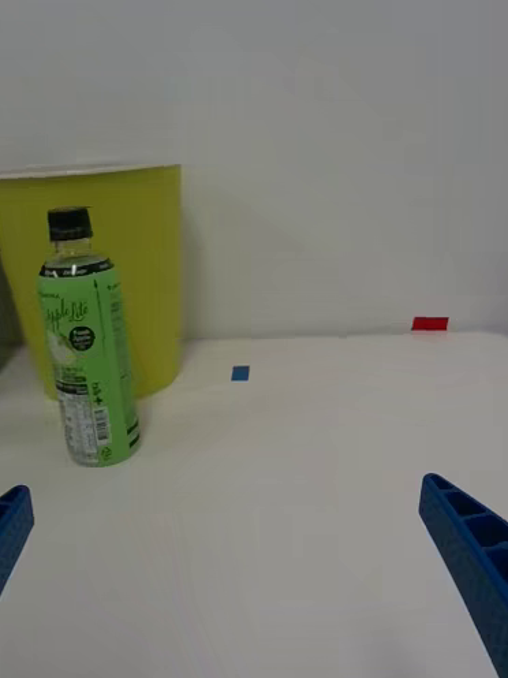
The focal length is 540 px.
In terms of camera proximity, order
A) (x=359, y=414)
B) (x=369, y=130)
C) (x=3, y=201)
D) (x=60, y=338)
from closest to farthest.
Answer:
(x=60, y=338) < (x=3, y=201) < (x=359, y=414) < (x=369, y=130)

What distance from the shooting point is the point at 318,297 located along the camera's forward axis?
684mm

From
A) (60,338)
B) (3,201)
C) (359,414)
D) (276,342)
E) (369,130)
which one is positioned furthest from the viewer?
(276,342)

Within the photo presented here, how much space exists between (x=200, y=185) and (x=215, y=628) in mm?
475

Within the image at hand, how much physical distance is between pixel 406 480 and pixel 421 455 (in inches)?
1.49

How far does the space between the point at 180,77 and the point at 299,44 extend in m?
0.131

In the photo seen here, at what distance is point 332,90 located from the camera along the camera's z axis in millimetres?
585

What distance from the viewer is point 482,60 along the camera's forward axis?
575 mm

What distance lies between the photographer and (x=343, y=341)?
683 mm

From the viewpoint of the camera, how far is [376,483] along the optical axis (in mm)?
414

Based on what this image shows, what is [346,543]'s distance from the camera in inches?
13.99

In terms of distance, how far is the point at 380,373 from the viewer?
1.941 ft

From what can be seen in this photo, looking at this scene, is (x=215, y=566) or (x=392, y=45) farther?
(x=392, y=45)

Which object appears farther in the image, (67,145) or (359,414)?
(67,145)

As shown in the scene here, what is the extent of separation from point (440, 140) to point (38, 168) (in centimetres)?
45.7

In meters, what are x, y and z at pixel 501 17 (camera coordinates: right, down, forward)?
(0.254, -0.331, 0.558)

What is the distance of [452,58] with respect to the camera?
0.573 metres

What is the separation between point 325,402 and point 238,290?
211mm

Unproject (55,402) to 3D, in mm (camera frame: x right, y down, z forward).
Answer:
(-207, 66, 547)

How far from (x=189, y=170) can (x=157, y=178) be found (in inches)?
5.91

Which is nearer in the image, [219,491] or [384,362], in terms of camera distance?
[219,491]

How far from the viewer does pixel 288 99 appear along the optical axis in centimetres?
58.7

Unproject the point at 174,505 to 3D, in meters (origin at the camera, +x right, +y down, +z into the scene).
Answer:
(-0.059, 0.123, 0.393)
